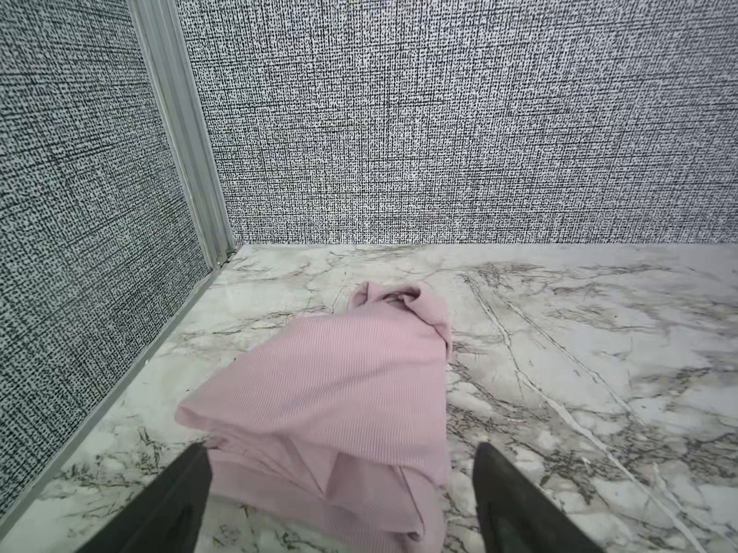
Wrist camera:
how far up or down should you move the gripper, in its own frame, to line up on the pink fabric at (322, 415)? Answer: down 0.071 meters
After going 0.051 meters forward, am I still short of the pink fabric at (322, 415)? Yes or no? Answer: yes
